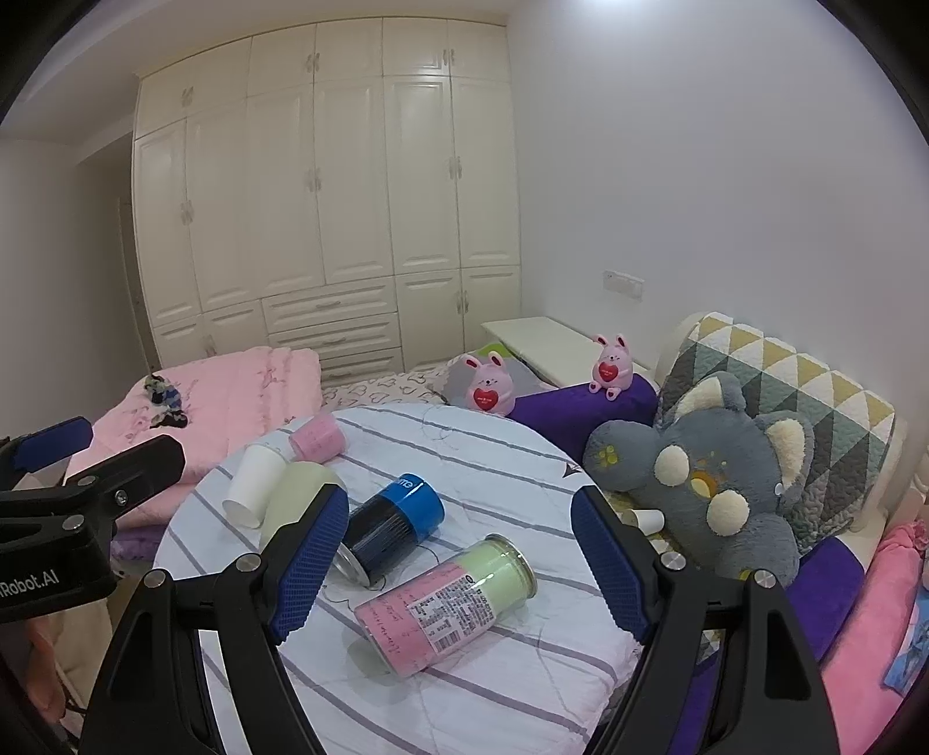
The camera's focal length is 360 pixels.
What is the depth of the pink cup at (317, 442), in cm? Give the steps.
Actual size ~ 5.7 cm
Opposite edges: (306, 423), (328, 460)
Size in the image = sqrt((328 - 306)**2 + (460 - 423)**2) = 43 px
Distance from the camera = focal length * actual size / size in the image = 360 * 5.7 / 43 = 47.7 cm
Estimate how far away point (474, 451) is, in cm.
48.0
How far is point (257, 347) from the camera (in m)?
1.50
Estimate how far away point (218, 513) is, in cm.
36.8
